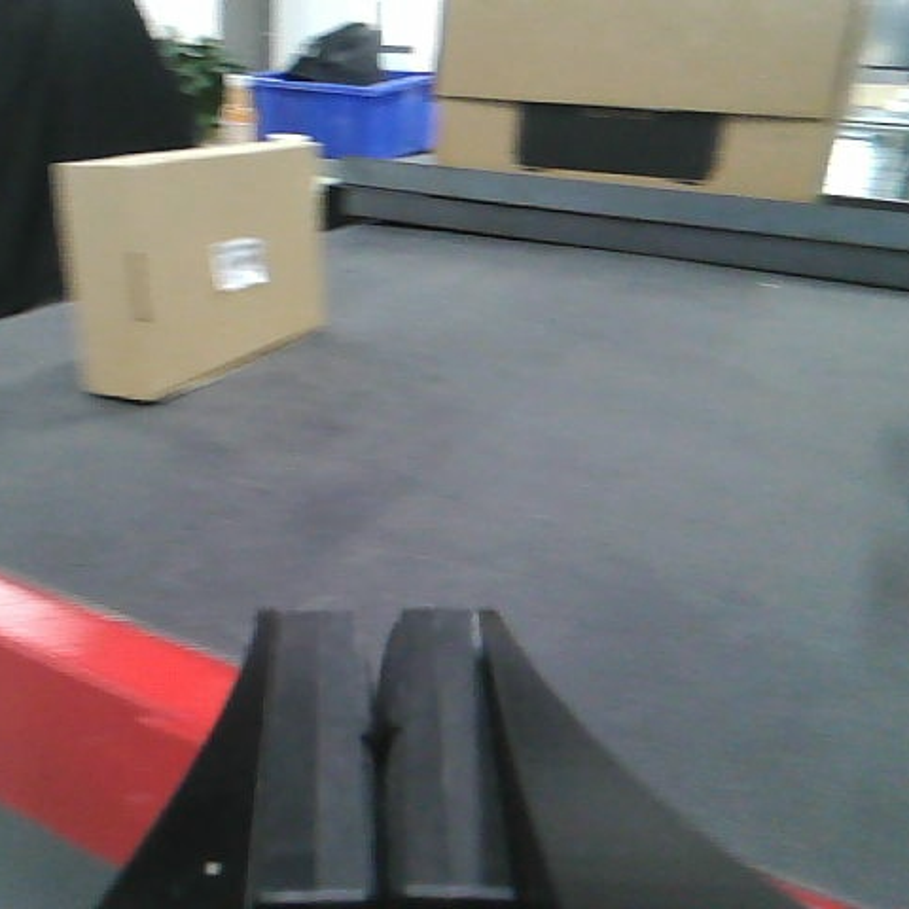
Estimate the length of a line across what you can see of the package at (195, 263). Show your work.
True size: about 15.2 cm
Opposite edges: (184, 151), (208, 379)
Apparent size = sqrt((208 - 184)^2 + (379 - 151)^2) = 229 px
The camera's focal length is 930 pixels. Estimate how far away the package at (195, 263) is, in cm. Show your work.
Depth = focal length * true size / apparent size = 930 * 15.2 / 229 = 61.7 cm
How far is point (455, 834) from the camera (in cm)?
8.3
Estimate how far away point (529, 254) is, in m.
1.08
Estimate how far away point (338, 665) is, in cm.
10.3
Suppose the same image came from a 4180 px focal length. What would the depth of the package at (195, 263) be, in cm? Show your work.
Depth = focal length * true size / apparent size = 4180 * 15.2 / 229 = 277.4 cm
